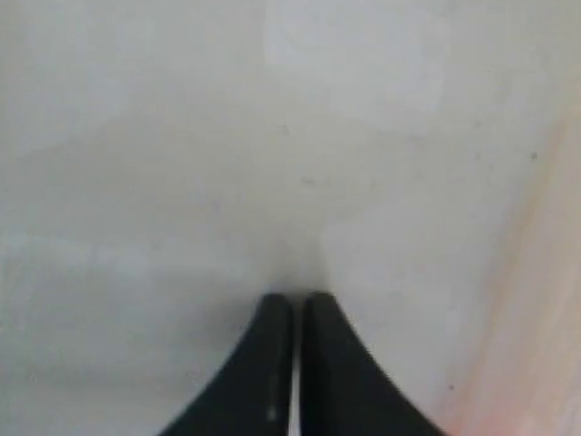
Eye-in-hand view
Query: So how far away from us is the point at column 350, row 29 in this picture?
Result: 10.0 cm
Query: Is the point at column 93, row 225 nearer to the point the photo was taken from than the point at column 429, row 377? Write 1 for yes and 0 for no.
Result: 1
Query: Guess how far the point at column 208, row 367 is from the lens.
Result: 12.3 cm
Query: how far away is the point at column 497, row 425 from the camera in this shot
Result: 13.5 cm
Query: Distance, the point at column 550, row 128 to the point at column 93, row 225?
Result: 8.3 cm
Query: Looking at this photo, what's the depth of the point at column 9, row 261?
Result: 11.0 cm
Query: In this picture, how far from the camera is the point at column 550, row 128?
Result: 11.0 cm
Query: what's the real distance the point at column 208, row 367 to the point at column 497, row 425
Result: 6.4 cm
